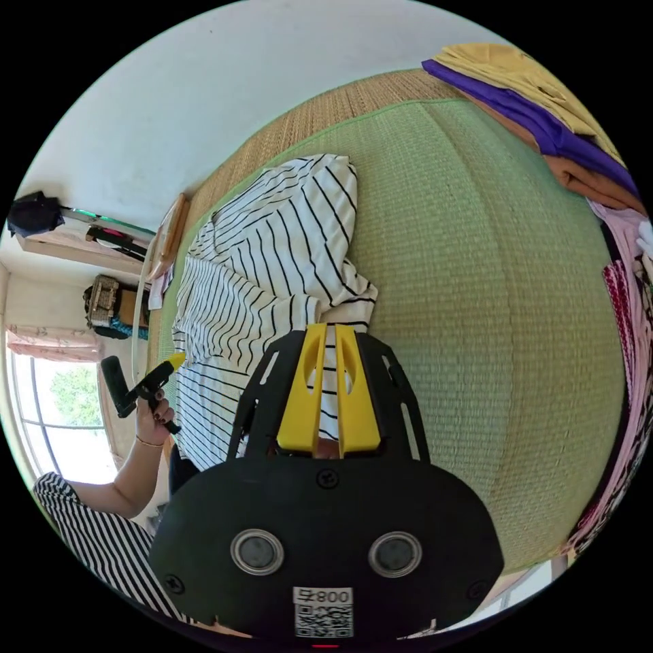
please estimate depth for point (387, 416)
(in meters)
It's roughly 0.067 meters from the lens.

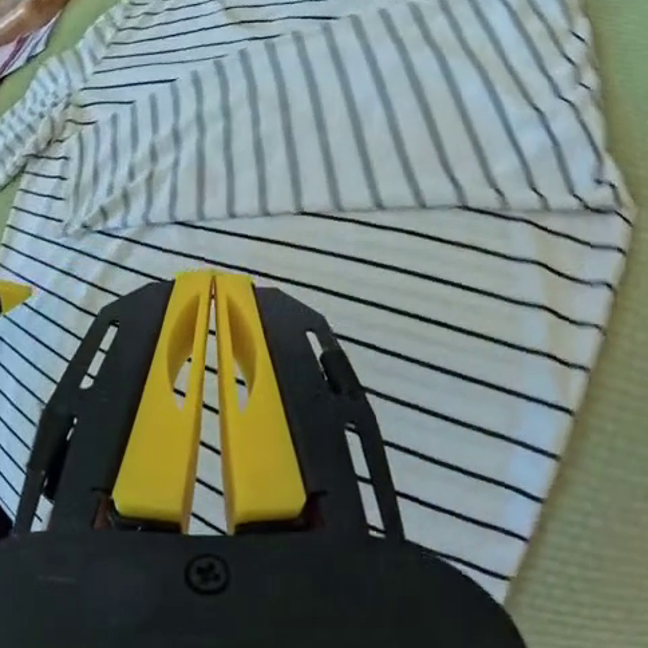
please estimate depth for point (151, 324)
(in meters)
It's roughly 0.087 meters from the lens.

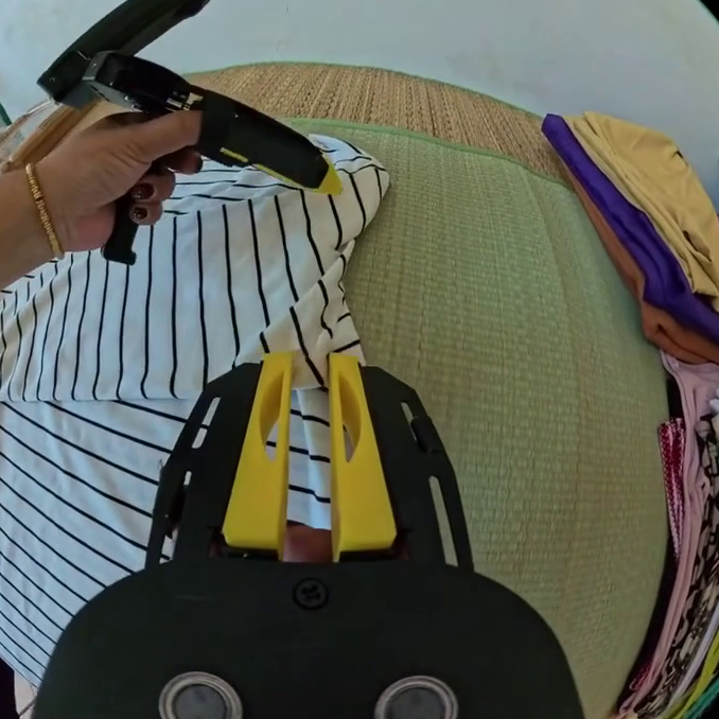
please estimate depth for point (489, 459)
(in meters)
It's roughly 0.221 meters from the lens.

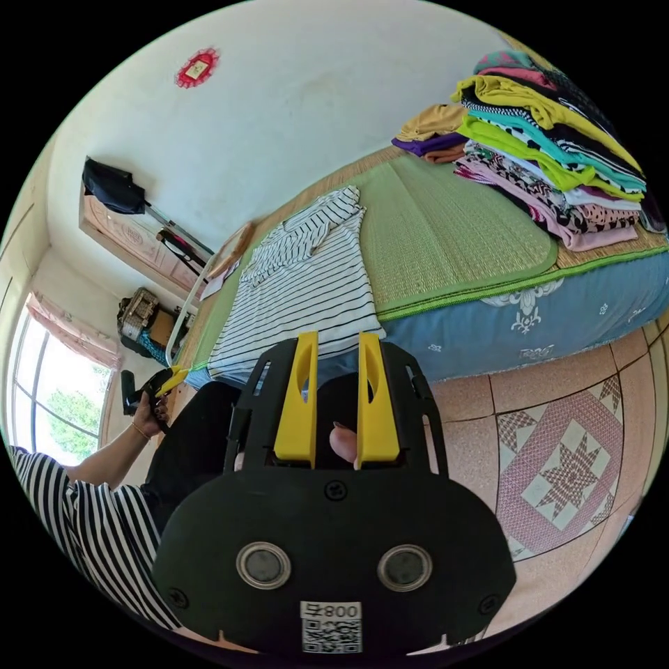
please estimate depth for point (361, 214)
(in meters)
It's roughly 0.525 meters from the lens.

